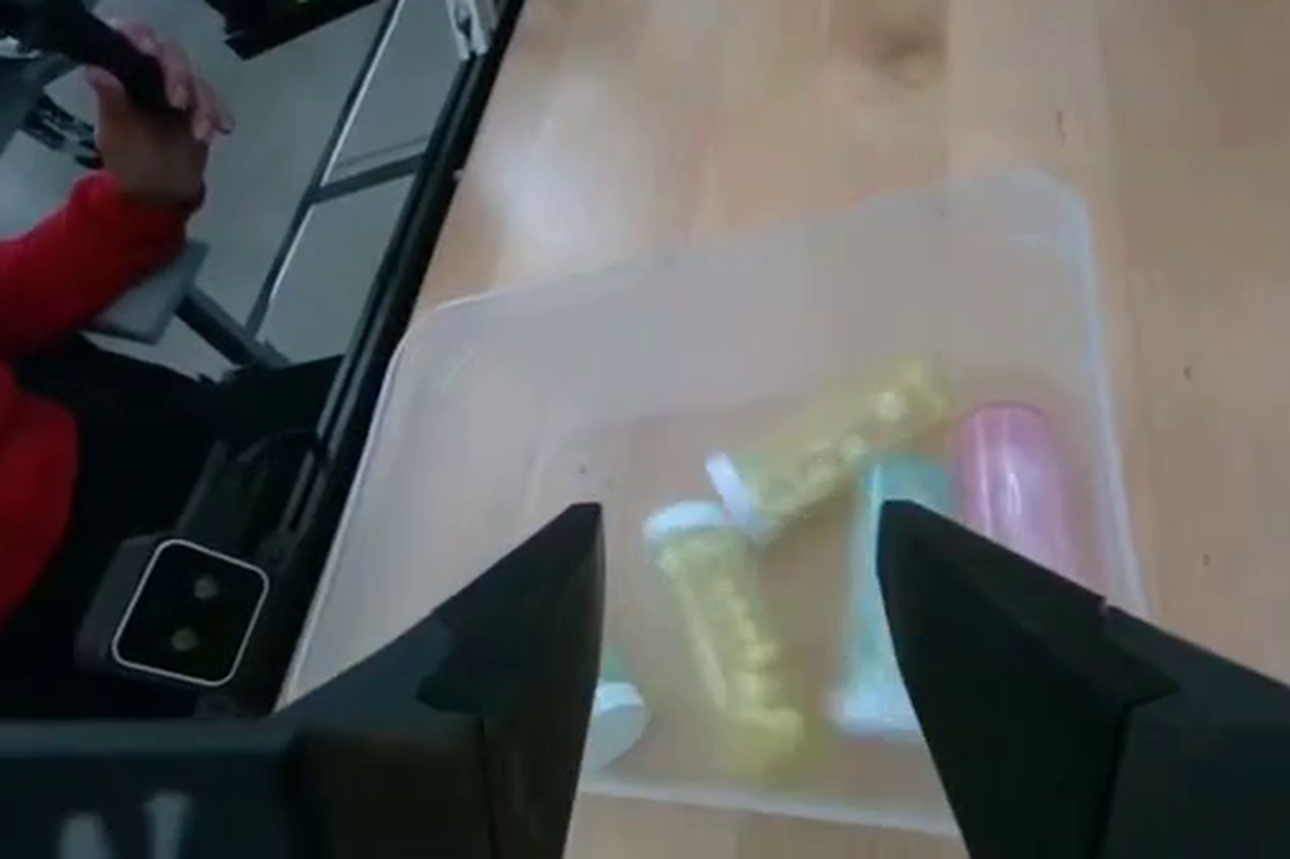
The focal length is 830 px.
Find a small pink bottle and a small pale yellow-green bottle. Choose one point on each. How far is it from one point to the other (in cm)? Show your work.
Small pink bottle: pixel (1012, 464), depth ≈ 20.3 cm
Small pale yellow-green bottle: pixel (695, 540), depth ≈ 22.1 cm
Offset in the image plane ≈ 8.1 cm
Depth offset = 22.1 - 20.3 = 1.8 cm
Total distance = sqrt(offset in the image plane^2 + depth offset^2) = sqrt(8.1^2 + 1.8^2) = 8.3 cm
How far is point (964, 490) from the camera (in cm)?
20.4
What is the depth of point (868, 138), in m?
0.288
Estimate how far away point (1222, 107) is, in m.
0.230
